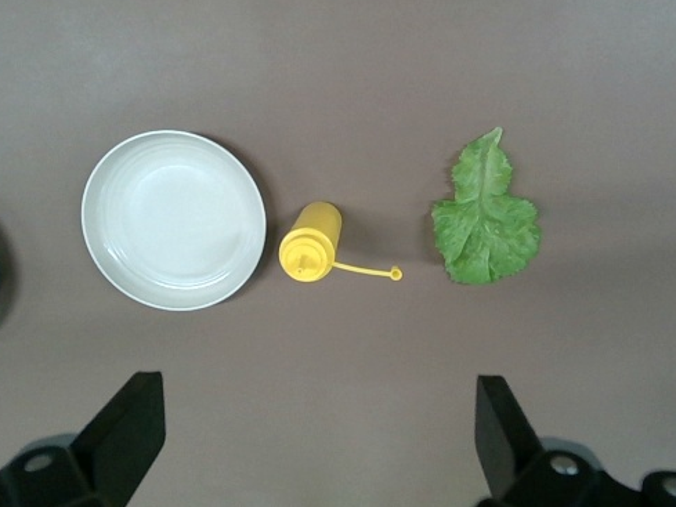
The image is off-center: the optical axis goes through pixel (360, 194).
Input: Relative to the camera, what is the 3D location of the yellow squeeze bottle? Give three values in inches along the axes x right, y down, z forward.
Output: -1.7, 1.7, 17.3
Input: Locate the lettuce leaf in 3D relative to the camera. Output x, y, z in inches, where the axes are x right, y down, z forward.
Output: 5.4, 1.6, 22.7
